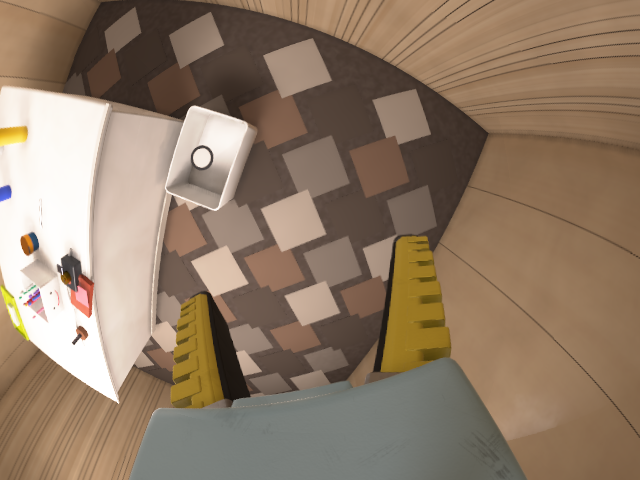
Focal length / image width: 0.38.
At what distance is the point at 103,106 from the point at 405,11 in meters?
1.132

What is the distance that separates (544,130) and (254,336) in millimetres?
2334

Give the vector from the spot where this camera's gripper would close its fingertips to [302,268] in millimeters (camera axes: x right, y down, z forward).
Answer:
(-103, 157, 1435)

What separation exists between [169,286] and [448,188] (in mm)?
2067

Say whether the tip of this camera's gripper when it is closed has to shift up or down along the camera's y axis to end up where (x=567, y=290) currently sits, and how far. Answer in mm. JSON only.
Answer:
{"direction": "down", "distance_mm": 177}

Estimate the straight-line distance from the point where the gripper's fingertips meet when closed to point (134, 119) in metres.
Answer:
0.998

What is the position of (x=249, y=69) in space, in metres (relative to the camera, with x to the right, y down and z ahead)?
(-0.396, -0.957, 1.111)

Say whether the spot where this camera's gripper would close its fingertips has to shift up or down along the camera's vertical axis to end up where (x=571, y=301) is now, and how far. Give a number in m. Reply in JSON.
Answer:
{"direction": "down", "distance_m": 0.215}

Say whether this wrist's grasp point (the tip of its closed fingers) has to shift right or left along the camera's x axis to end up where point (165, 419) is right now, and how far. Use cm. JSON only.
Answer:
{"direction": "left", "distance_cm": 3.0}

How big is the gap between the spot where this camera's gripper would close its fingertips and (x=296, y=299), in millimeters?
1565

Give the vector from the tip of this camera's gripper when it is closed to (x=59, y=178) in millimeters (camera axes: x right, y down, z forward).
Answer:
(-934, -249, 370)

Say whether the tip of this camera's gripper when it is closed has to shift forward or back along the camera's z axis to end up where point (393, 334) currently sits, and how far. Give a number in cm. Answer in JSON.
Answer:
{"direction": "back", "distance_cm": 6.9}

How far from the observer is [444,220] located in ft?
5.052

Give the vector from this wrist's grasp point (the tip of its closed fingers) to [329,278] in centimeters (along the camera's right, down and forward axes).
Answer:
(7.2, 22.8, 147.2)

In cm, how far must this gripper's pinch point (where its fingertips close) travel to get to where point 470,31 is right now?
107.2

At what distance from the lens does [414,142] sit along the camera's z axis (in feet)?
4.400

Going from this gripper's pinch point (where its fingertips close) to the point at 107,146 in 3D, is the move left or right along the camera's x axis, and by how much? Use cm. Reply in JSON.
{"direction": "left", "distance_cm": 72.5}

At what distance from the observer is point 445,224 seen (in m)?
1.551

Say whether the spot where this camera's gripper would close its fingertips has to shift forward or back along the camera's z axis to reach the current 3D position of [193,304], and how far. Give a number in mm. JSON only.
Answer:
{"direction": "back", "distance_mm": 18}

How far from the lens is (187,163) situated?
1.194m
